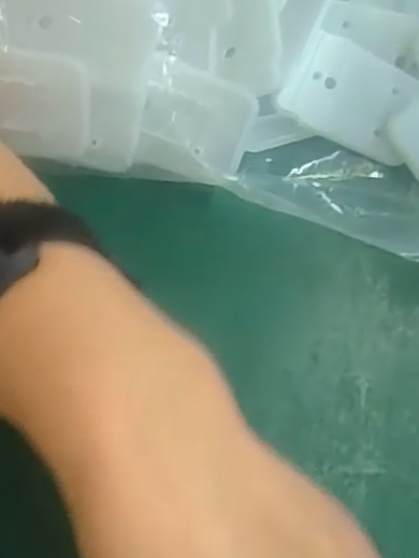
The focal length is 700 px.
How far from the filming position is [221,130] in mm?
278

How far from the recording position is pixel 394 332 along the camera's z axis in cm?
29.0

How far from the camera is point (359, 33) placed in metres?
0.303

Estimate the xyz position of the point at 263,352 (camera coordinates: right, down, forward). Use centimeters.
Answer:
(2.1, 2.7, 28.4)

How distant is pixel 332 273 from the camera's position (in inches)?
11.46

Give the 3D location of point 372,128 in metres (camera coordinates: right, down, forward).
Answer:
(0.071, -0.067, 0.304)

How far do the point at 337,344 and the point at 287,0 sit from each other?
146 millimetres

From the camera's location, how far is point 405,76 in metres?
0.307

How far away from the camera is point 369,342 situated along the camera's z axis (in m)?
0.288

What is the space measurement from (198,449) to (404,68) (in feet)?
0.691

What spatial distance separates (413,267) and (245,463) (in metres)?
0.149

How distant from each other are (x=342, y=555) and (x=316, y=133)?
173mm

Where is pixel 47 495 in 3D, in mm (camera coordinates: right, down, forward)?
(-54, 70, 243)

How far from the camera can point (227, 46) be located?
0.292 metres

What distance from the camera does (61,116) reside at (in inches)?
10.64

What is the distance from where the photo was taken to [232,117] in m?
0.277
